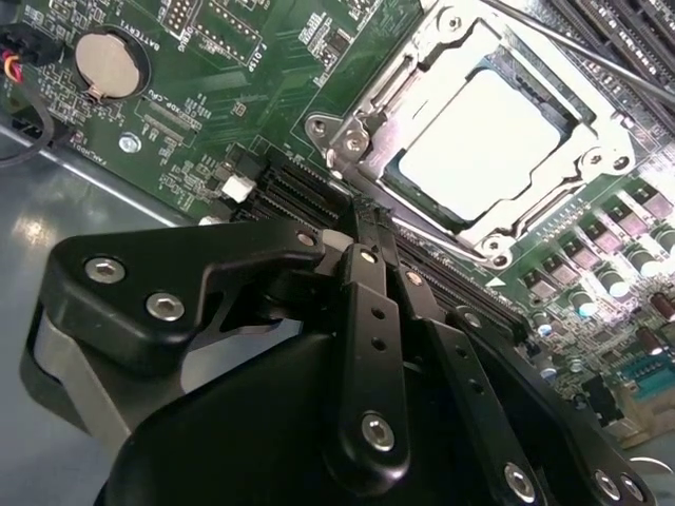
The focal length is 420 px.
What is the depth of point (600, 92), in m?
0.135
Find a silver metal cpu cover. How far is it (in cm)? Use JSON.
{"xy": [369, 101], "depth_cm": 13.5}
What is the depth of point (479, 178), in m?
0.147
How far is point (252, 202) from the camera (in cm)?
15.3
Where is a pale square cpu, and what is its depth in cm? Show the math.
Position in the image: (480, 142)
Opposite edges: (437, 202), (527, 100)
Size in pixels = √((527 − 437)² + (202 − 100)²) = 136 px
True size ≈ 4.3 cm
Depth = focal length × true size / size in pixels = 420 × 4.3 / 136 = 13.3 cm
